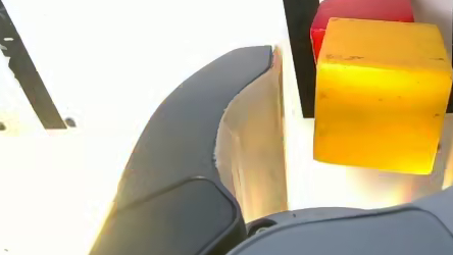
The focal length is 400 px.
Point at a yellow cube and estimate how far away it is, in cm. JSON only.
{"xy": [384, 71], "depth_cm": 11.8}
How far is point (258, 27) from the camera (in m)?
0.209
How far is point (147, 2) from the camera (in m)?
0.216
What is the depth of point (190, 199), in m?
0.071
